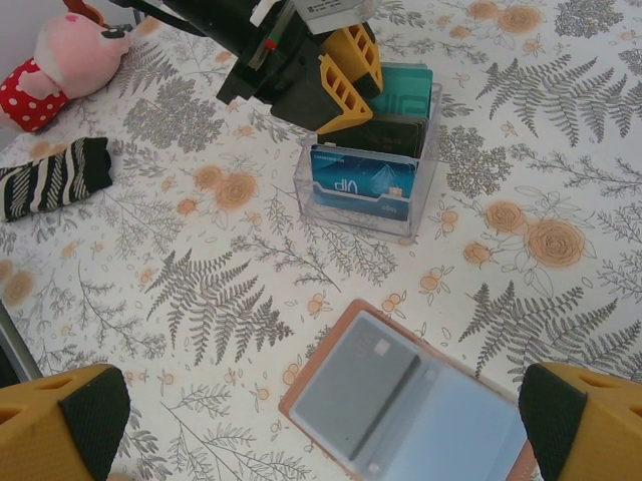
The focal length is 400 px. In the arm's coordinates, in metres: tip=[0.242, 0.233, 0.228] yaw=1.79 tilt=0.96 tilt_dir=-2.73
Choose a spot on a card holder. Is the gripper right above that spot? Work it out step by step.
Card holder: pixel (401, 411)
Where the gripper would land: (404, 421)
Gap right in the picture ≈ -0.002 m
Gap up in the picture ≈ 0.007 m
Picture right, in the arm's axes = (cos(yaw), sin(yaw)) = (cos(1.79), sin(1.79)) = (-0.217, 0.976)
Picture up, in the arm's axes = (-sin(yaw), cos(yaw)) = (-0.976, -0.217)
Move = gap right × picture right + gap up × picture up = -0.002 × (-0.217, 0.976) + 0.007 × (-0.976, -0.217) = (-0.006, -0.003) m
New position = tip + move = (0.242, 0.233) + (-0.006, -0.003) = (0.236, 0.230) m
Distance to move = √((-0.006)² + (-0.003)²) = 0.007 m
Lined up (within 0.02 m)? 0.007 < 0.02, so yes
